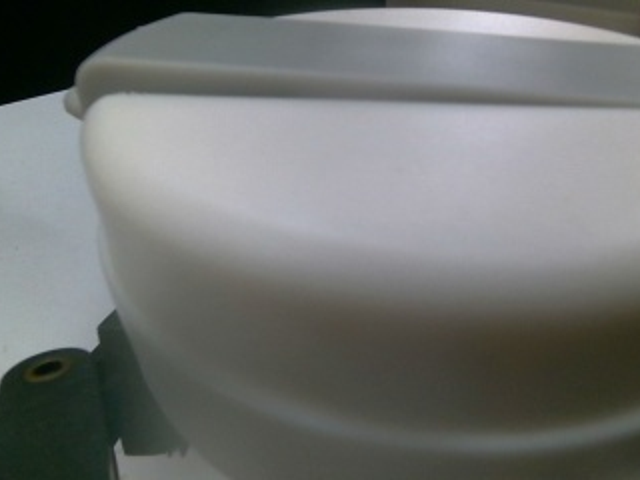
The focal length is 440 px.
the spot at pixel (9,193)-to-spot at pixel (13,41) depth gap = 20 cm.
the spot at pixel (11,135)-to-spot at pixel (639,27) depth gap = 71 cm.
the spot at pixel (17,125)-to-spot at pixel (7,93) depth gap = 13 cm.
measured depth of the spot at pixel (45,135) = 32 cm.
